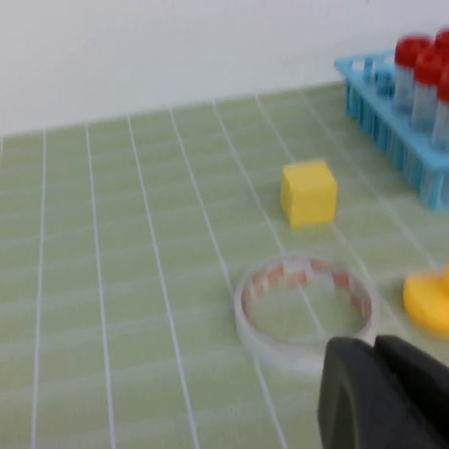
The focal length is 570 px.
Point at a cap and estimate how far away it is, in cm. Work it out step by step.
Position in the image: (412, 44)
Edges: (398, 64), (421, 35)
Size in pixels = √((421 - 398)² + (64 - 35)²) = 37 px
True size ≈ 3.0 cm
Depth = focal length × true size / size in pixels = 570 × 3.0 / 37 = 46.2 cm
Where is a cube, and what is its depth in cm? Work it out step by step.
Position in the image: (309, 187)
Edges: (304, 162), (313, 223)
Size in pixels = √((313 - 304)² + (223 - 162)²) = 62 px
True size ≈ 5.4 cm
Depth = focal length × true size / size in pixels = 570 × 5.4 / 62 = 49.6 cm
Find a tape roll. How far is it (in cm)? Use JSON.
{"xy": [292, 270], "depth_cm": 44.6}
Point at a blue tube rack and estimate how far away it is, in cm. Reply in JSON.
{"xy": [407, 149], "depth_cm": 52.1}
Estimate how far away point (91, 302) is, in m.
0.460
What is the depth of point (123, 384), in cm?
39.2
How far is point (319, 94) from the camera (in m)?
0.691
